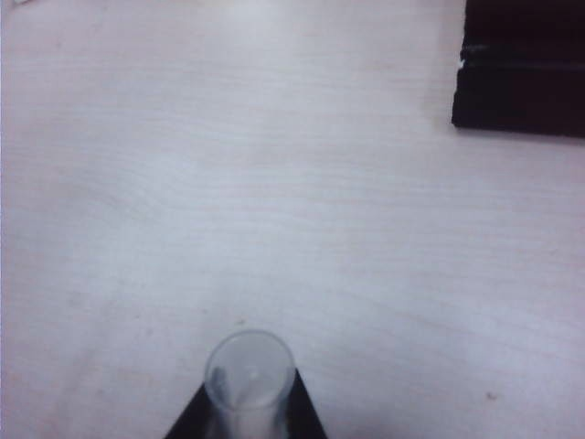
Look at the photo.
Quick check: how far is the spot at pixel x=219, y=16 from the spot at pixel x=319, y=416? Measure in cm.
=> 19.2
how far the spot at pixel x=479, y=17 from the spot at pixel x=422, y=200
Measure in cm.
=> 5.6
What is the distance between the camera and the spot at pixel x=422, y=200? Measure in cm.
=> 13.7
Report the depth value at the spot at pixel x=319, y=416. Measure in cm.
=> 11.4
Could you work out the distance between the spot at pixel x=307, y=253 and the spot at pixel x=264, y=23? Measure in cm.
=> 12.6
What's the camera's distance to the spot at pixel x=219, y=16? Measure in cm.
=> 21.5
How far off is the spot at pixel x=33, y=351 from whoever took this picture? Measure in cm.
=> 14.7
